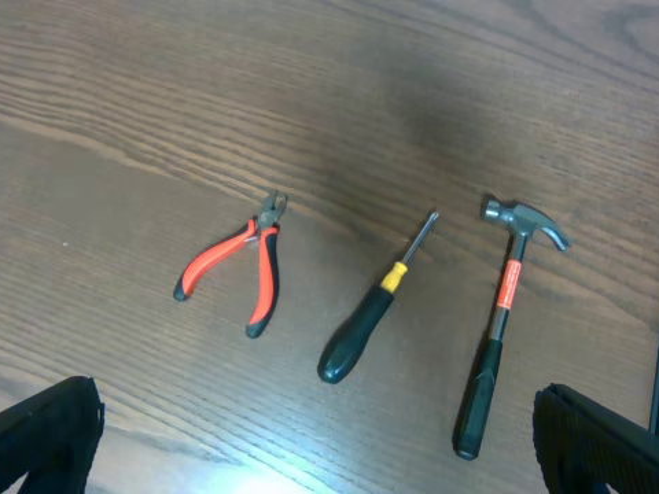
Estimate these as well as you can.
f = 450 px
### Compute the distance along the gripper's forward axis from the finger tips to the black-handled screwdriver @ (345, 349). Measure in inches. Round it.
7 in

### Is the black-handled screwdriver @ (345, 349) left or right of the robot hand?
right

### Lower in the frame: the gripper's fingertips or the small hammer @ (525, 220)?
the gripper's fingertips

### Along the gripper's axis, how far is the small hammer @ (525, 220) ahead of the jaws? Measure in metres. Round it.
0.24 m

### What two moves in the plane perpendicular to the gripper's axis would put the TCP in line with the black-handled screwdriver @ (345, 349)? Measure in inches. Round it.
right 1 in / down 5 in

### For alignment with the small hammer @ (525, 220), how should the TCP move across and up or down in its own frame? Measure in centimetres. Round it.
right 15 cm / down 6 cm

